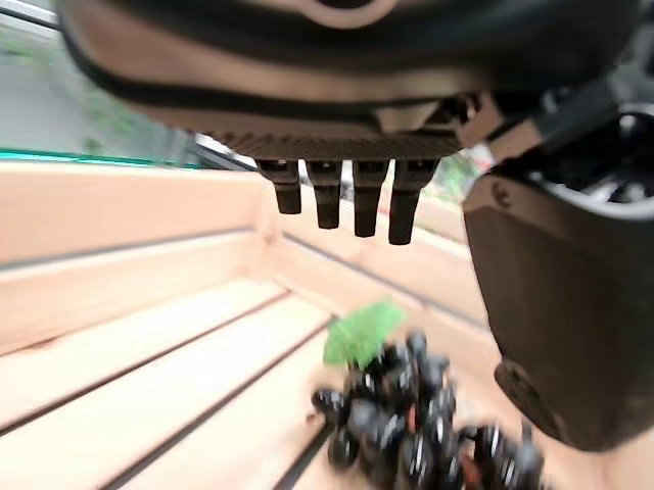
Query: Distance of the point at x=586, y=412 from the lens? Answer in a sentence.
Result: The point at x=586, y=412 appears at a camera distance of 7.1 cm.
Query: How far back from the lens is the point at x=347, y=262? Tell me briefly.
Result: The camera depth at the point at x=347, y=262 is 34.7 cm.
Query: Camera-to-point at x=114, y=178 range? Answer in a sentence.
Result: The camera sees the point at x=114, y=178 at a depth of 22.0 cm.
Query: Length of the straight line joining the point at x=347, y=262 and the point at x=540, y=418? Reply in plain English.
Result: Straight-line distance, the point at x=347, y=262 to the point at x=540, y=418: 26.9 cm.
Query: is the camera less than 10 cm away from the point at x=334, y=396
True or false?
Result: False
